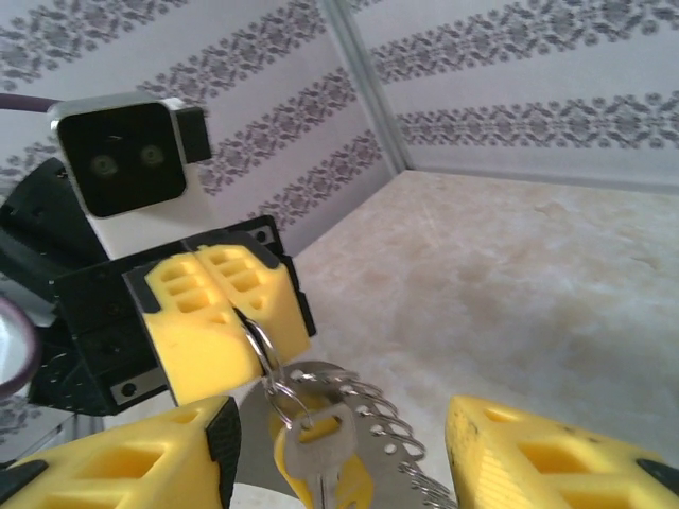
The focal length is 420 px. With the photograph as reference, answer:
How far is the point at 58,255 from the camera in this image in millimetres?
219

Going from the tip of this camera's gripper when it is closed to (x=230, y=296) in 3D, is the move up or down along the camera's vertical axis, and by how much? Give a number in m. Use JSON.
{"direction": "up", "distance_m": 0.023}

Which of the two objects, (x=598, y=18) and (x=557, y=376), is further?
(x=598, y=18)

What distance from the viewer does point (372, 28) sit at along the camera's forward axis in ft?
2.42

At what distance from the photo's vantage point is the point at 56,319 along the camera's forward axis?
0.814ft

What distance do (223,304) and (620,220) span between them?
505 millimetres

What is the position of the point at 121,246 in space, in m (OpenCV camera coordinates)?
(-0.097, -0.006, 0.184)

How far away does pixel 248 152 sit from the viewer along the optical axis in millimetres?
747

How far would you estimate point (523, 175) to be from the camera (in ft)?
2.22

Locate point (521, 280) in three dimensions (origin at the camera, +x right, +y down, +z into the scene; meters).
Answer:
(0.208, 0.025, 0.477)

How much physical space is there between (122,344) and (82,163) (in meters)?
0.07

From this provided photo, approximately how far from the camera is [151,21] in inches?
24.54

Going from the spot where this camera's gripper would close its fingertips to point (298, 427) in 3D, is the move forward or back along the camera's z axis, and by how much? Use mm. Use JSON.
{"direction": "forward", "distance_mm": 27}

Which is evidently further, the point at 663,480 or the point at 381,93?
the point at 381,93

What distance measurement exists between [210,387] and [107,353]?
0.07 m

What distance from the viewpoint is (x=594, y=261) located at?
450mm

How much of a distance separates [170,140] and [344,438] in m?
0.13

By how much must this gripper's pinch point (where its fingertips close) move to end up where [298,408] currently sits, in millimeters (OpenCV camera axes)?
(-13, 9, 30)

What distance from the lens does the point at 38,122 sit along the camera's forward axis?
582mm

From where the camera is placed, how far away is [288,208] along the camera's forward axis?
0.81 metres

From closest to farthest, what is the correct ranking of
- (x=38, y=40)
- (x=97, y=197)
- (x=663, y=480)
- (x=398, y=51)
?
(x=663, y=480) < (x=97, y=197) < (x=38, y=40) < (x=398, y=51)

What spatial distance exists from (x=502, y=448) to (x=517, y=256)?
0.48m

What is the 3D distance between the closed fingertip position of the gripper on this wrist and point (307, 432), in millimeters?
35

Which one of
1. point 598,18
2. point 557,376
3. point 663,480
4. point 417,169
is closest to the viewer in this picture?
point 663,480

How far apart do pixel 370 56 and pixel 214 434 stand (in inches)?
32.58

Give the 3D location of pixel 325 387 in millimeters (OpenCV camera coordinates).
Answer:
(-5, 40, 129)

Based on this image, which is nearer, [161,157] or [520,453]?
[520,453]
